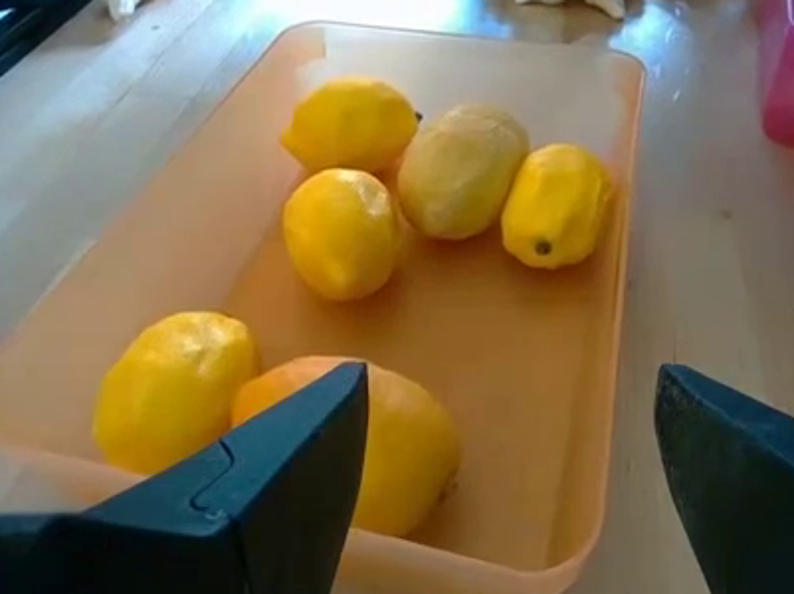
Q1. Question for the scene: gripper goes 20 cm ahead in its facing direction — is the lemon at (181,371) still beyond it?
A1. nope

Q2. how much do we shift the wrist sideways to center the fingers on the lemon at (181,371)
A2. 9.9 cm left

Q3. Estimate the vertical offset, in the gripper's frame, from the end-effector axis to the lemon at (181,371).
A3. 4.2 cm down

